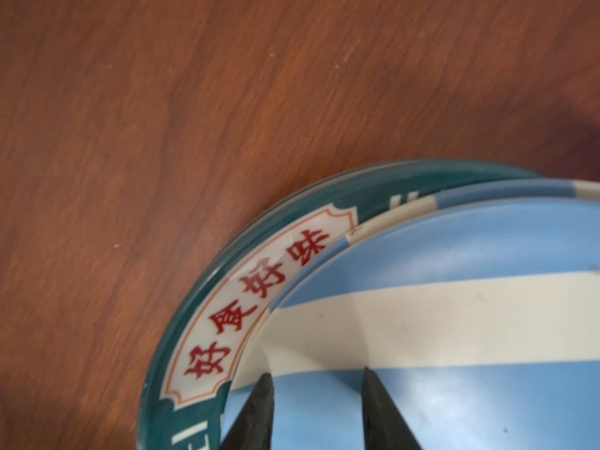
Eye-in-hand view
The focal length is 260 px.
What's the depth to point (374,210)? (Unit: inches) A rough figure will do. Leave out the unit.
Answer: 3
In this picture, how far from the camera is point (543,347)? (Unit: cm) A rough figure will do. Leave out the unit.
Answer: 8
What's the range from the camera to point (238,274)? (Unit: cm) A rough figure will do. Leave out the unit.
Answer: 8
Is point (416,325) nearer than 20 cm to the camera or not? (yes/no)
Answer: Yes
